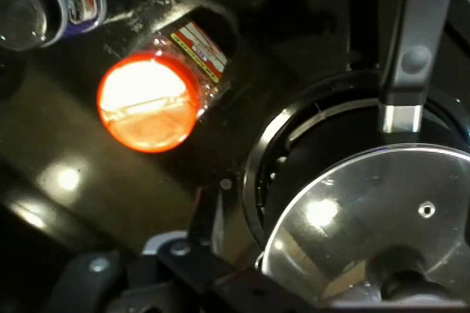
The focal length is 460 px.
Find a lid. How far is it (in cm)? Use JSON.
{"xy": [148, 96], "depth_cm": 25.2}
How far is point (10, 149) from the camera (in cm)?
42.6
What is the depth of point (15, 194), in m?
0.44
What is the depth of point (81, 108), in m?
0.41
